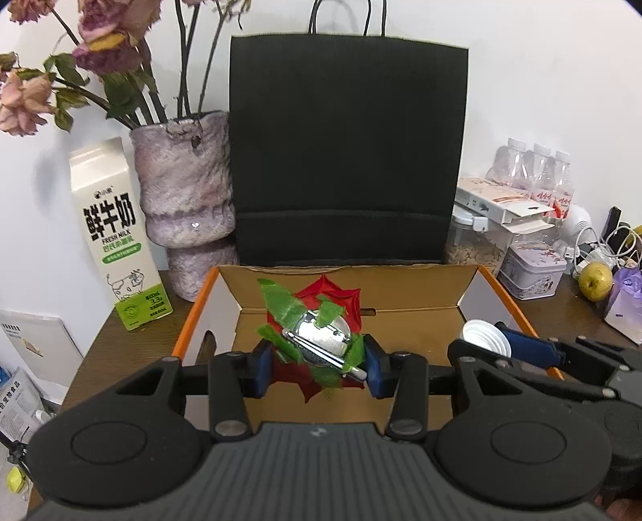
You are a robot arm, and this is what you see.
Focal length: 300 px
Comparing the open cardboard box at (421, 297) and the red rose ornament at (321, 321), the smaller distance from the camera belongs to the red rose ornament.
The range from the camera to the surface at (359, 238) is 13.6in.
The range from the camera to the black bag at (345, 152) is 11.7in.
The estimated depth of the surface at (412, 309) from the camera is 14.7in.
